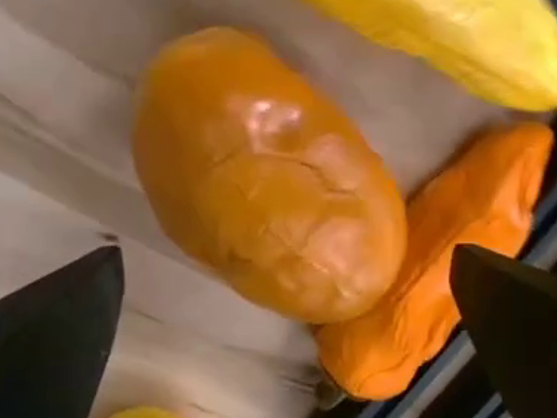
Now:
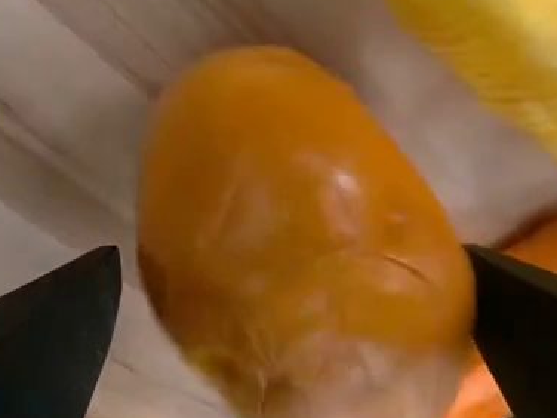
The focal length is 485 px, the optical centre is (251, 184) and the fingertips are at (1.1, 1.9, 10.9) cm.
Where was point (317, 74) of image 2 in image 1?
[234, 40]
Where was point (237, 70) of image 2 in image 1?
[179, 51]
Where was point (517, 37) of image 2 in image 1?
out of view
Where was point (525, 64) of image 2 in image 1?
[376, 0]
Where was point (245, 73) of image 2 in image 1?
[183, 52]
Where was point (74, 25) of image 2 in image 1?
[66, 46]
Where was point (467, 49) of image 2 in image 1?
out of view
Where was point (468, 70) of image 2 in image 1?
[344, 16]
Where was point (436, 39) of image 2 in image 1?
out of view
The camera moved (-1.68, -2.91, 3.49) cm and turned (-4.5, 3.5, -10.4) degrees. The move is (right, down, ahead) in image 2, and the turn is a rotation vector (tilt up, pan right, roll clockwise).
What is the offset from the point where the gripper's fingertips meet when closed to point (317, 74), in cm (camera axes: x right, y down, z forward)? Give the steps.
In image 1: (234, 40)
Lens distortion: small
Corrected for the turn = (234, 40) rotated by (4.5, -3.5, 10.4) degrees = (234, -6)
Shift in x = 234 - 317 = -83 px
Pixels from centre = 234 - 251 = -17 px
Depth = (focal length * move right - pixels from centre * move ahead) / shift = (485 * (-1.68) - (-17) * 3.49) / (-83) = (-814.8 - (-59.33)) / (-83) = -755.47 / (-83) = 9.1 cm
Right of the camera = (x - centre x) * depth / focal length = (317 - 251) * 9.1 / 485 = 1.2 cm
Down from the camera = (y - centre y) * depth / focal length = (74 - 184) * 9.1 / 485 = -2.1 cm
Offset = (right, down, depth) - fingertips = (1.2, -2.1, 9.1) - (1.1, 1.9, 10.9) = (0.1, -4.0, -1.8) cm
Between the fingers? no
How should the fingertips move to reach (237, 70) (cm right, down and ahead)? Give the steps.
In image 1: (179, 51)
Lens distortion: small
Corrected for the turn = (179, 51) rotated by (4.5, -3.5, 10.4) degrees = (176, -6)
Shift in y = -6 - 70 = -76 px
Pixels from centre = -6 - 184 = -190 px
Depth = (focal length * move down - pixels from centre * move ahead) / shift = (485 * (-2.91) - (-190) * 3.49) / (-76) = (-1411.35 - (-663.1)) / (-76) = -748.25 / (-76) = 9.8 cm
Right of the camera = (x - centre x) * depth / focal length = (237 - 251) * 9.8 / 485 = -0.3 cm
Down from the camera = (y - centre y) * depth / focal length = (70 - 184) * 9.8 / 485 = -2.3 cm
Offset = (right, down, depth) - fingertips = (-0.3, -2.3, 9.8) - (1.1, 1.9, 10.9) = (-1.4, -4.2, -1.1) cm
Between the fingers? no
